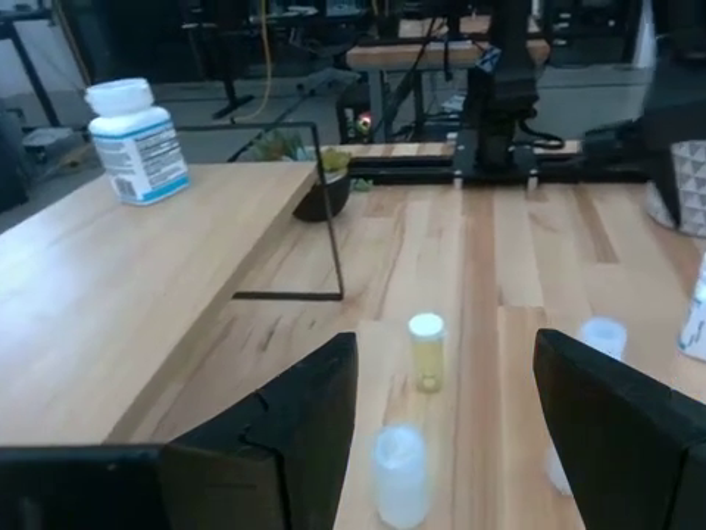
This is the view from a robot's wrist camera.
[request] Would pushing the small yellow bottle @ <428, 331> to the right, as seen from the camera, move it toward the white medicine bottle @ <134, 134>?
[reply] no
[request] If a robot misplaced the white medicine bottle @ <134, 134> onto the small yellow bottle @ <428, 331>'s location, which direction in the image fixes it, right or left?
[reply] left
